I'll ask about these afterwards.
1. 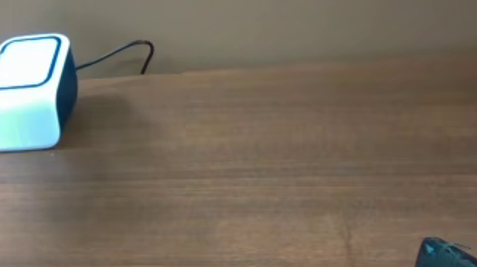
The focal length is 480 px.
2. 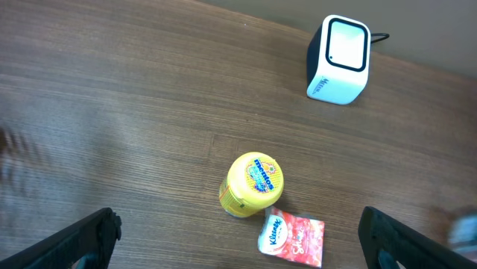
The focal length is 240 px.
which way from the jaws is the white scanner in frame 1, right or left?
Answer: left
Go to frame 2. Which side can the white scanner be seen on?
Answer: right
